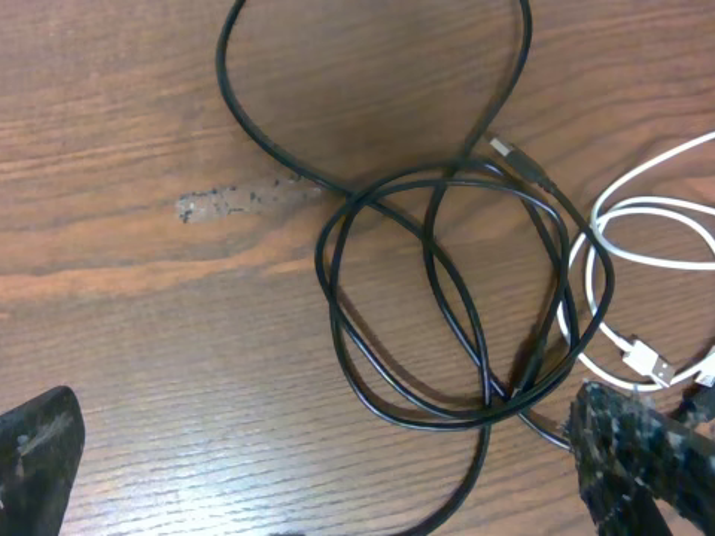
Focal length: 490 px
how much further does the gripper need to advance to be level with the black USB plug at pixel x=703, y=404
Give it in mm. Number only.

129

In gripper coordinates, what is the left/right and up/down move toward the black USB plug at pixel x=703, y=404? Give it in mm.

203 to the right, then 100 down

